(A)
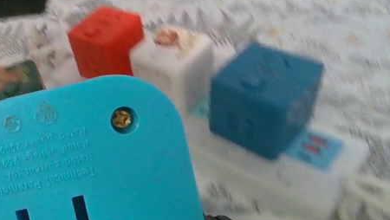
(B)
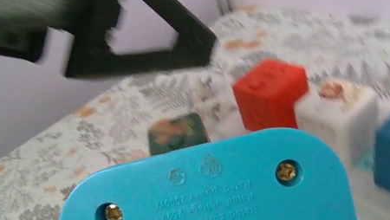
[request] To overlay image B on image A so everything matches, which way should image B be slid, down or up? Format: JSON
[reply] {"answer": "up"}
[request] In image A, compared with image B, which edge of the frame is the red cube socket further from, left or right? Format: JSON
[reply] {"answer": "right"}
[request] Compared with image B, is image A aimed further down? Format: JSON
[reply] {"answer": "yes"}
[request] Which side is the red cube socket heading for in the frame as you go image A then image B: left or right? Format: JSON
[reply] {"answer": "right"}
